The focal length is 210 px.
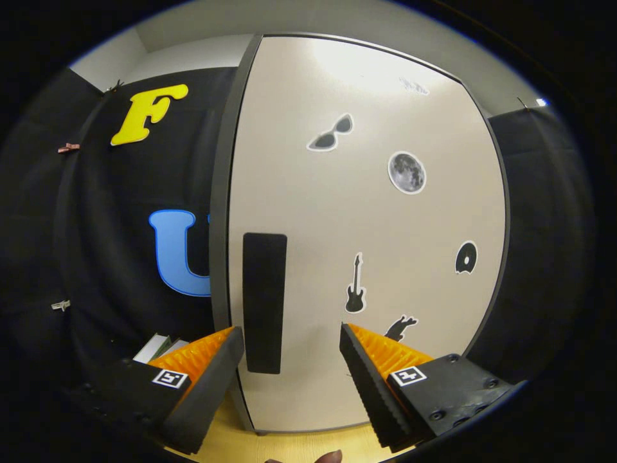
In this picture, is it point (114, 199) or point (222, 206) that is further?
point (114, 199)

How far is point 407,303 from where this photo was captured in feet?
0.610

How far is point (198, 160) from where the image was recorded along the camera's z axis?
57.0cm

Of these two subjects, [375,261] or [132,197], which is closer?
[375,261]

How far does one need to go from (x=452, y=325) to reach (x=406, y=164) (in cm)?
23.0

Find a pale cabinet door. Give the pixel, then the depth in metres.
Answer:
[370,258], 0.178 metres

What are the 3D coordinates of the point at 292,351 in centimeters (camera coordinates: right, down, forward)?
(-1.3, 13.4, 17.4)

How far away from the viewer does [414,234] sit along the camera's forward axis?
0.598 feet

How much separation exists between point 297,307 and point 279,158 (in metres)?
0.147

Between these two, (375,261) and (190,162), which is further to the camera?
(190,162)

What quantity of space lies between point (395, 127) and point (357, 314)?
215mm

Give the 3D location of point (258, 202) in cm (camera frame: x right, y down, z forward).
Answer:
(-4.0, -2.7, 16.5)

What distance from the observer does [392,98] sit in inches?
6.92

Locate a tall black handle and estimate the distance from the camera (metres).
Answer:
(264, 302), 0.164 metres

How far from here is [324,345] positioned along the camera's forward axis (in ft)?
0.585

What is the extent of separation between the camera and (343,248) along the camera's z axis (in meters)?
0.175

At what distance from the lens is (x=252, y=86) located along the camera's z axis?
0.524 ft

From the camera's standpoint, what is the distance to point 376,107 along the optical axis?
6.84 inches

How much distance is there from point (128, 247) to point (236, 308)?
632 millimetres
